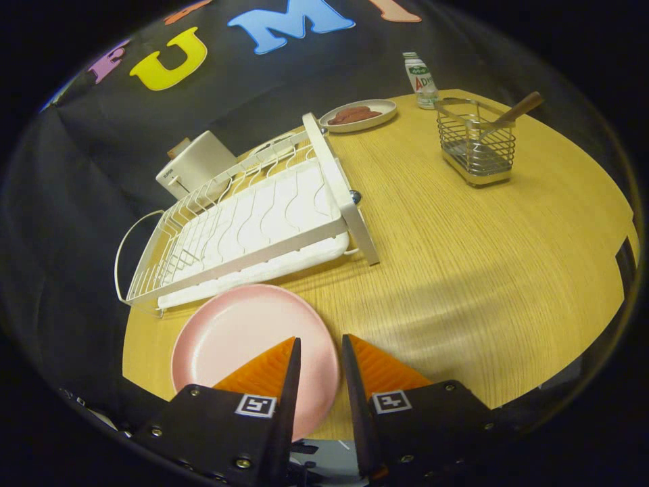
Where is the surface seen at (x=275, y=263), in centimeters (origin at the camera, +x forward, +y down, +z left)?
(22.7, 2.4, 5.1)

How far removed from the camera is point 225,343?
0.21 metres

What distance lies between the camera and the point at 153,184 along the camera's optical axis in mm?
701

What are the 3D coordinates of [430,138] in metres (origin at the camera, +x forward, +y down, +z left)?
(0.328, -0.222, -0.195)

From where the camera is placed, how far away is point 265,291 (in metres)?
0.22

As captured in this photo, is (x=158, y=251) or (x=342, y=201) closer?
(x=342, y=201)

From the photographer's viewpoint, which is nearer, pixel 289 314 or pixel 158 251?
pixel 289 314

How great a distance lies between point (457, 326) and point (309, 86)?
81.1 cm

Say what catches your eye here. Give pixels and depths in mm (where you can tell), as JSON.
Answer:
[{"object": "wire basket", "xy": [476, 146]}, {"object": "bottle", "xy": [422, 81]}, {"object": "wooden table", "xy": [476, 270], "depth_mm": 155}, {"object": "empty white dish rack", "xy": [259, 216], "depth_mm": 347}]

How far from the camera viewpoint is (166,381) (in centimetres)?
19.6

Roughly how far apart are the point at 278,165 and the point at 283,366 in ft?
1.49

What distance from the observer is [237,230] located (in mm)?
349

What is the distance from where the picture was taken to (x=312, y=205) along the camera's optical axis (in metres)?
0.31

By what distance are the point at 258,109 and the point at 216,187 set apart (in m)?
0.40

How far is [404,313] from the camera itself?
0.16m

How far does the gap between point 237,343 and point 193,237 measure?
1.001 ft

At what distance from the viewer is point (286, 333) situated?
187mm

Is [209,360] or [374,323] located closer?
[374,323]
